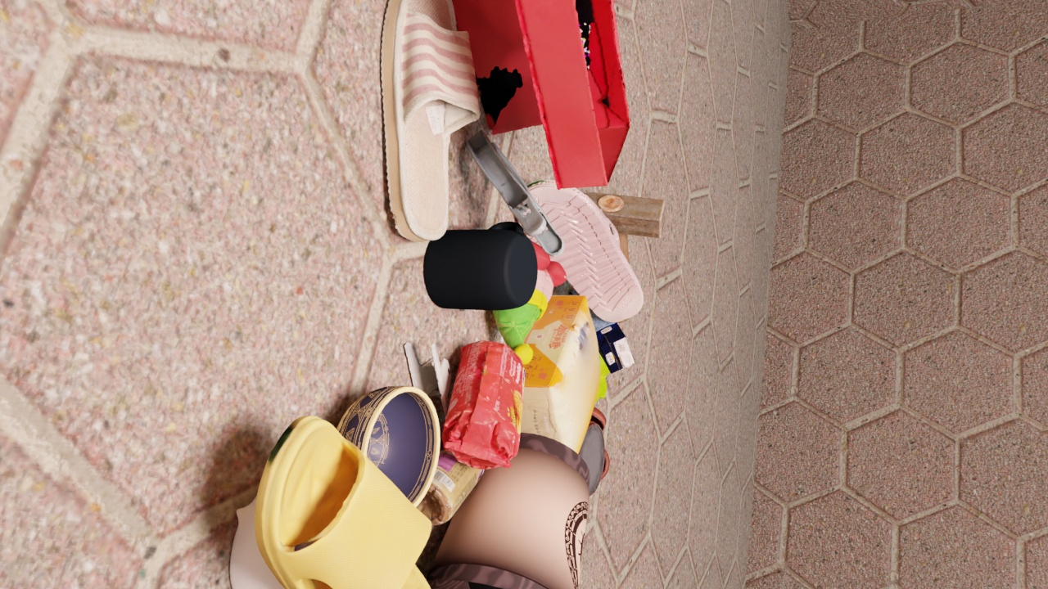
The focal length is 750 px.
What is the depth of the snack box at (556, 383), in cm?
96.2
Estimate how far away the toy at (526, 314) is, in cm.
88.1
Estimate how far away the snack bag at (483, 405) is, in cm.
77.7
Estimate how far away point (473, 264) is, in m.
0.76
